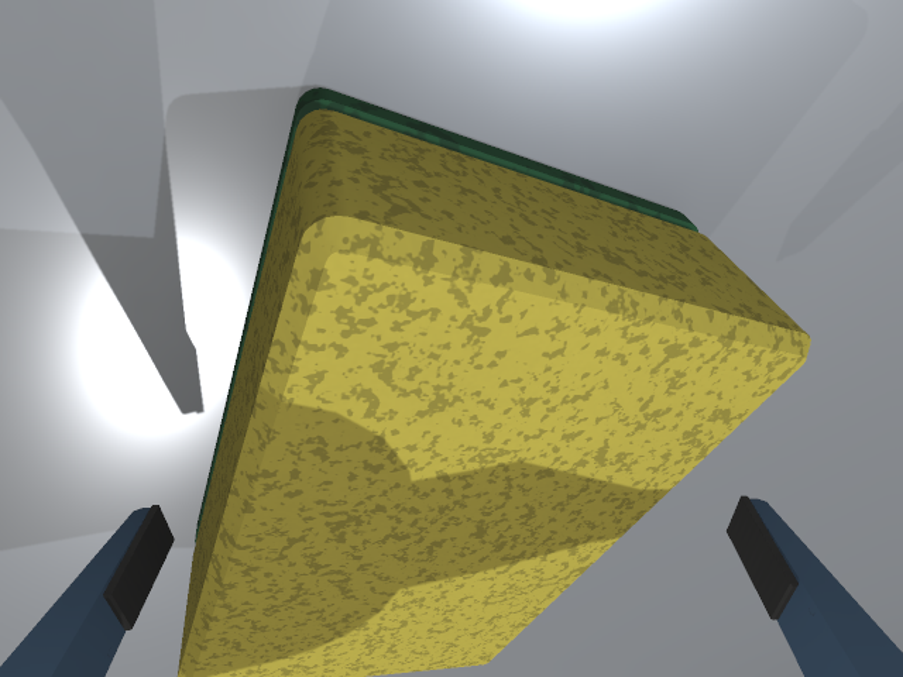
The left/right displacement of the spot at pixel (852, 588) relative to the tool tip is 20 cm right.
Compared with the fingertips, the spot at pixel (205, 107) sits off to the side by 3 cm left.
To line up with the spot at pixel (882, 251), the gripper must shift right.
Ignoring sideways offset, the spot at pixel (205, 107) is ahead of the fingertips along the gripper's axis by 1 cm.
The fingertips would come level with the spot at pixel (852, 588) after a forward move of 10 cm.
